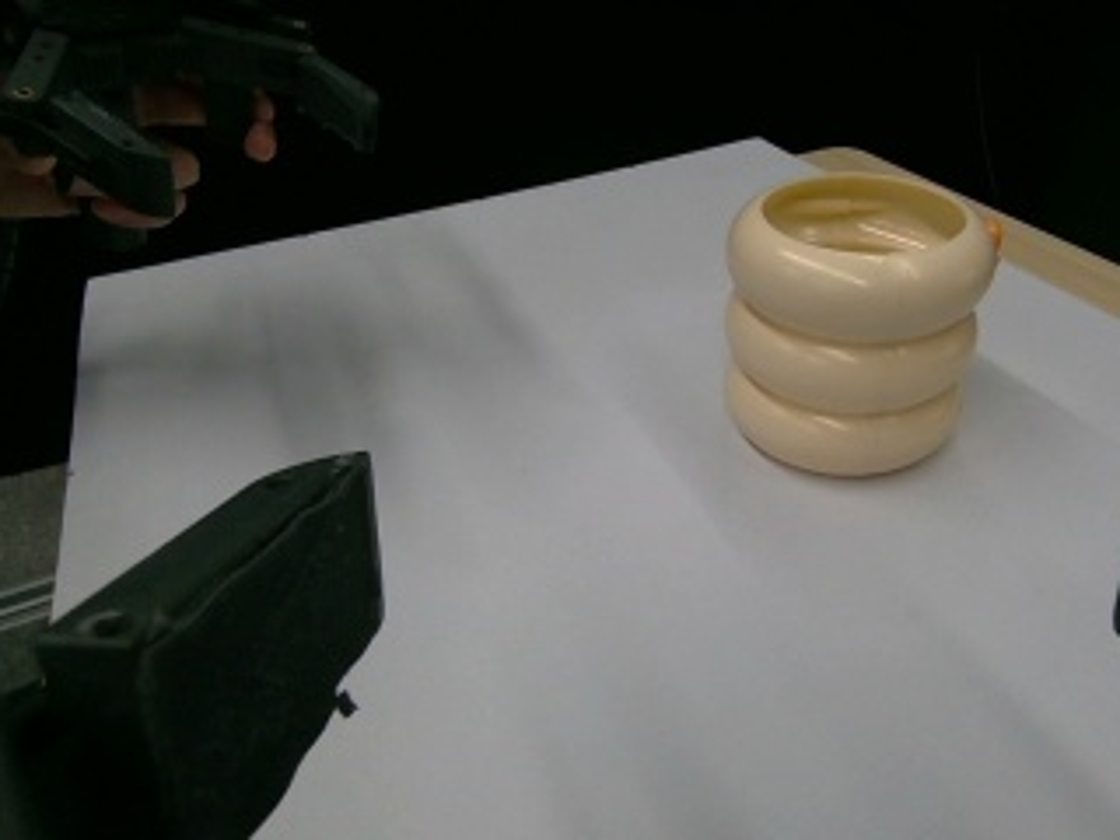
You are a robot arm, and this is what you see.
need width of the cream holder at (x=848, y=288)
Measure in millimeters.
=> about 94 mm
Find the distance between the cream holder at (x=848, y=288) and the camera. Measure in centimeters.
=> about 26.4 cm
